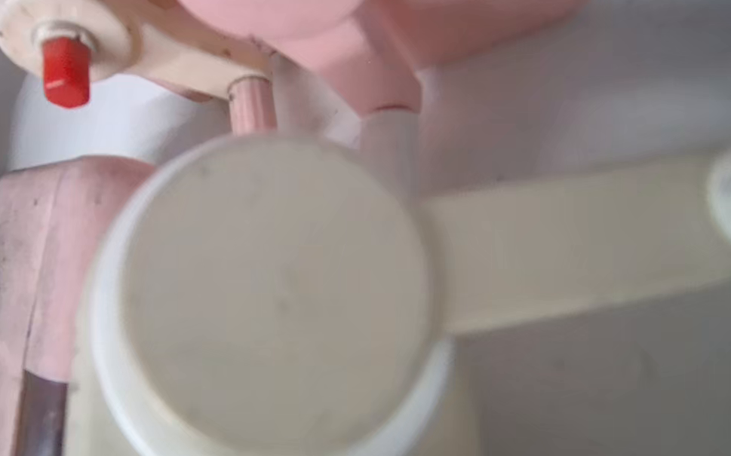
Which of the two, pixel [131, 13] or pixel [247, 72], is further from the camera?
[a] pixel [131, 13]
[b] pixel [247, 72]
Answer:
[b]
From this vantage point, how far off is pixel [700, 390]?
[a] 0.117 metres
[b] 0.079 metres
[c] 0.053 metres
Answer:
[b]
Does pixel [604, 102] lie beyond 0.06 metres of the camera?
[a] No
[b] Yes
Answer:
[b]
Compute the depth of pixel [295, 27] in camera coordinates.
[a] 0.021 metres
[b] 0.011 metres
[c] 0.038 metres
[d] 0.070 metres
Answer:
[d]
Let me know the depth of pixel [526, 100].
[a] 0.098 metres
[b] 0.522 metres
[c] 0.299 metres
[d] 0.172 metres
Answer:
[a]
Could you work out the distance between pixel [558, 69] and pixel [247, 72]?
[a] 0.037 metres
[b] 0.175 metres
[c] 0.063 metres
[d] 0.105 metres
Answer:
[c]
I want to know how far pixel [558, 69] is from the camera.
[a] 0.038 metres
[b] 0.096 metres
[c] 0.155 metres
[d] 0.060 metres
Answer:
[b]
Quick check: how far is pixel [131, 13] from pixel [295, 27]?
[a] 0.019 metres
[b] 0.094 metres
[c] 0.043 metres
[d] 0.009 metres
Answer:
[c]
